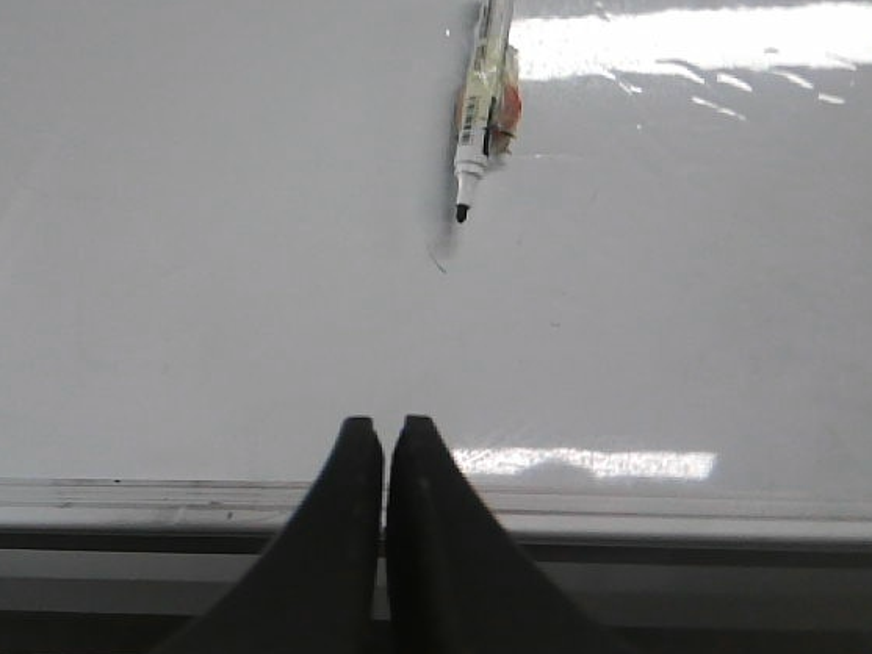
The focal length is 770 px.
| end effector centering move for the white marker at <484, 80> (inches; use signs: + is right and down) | (1.9, -0.9) |
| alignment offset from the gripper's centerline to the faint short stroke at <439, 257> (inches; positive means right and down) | (1.0, 2.0) |
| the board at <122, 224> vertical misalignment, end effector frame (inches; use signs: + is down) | 1.5 |
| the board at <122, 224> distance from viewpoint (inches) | 13.8 |
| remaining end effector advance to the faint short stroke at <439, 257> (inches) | 8.9 |
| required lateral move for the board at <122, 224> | left |
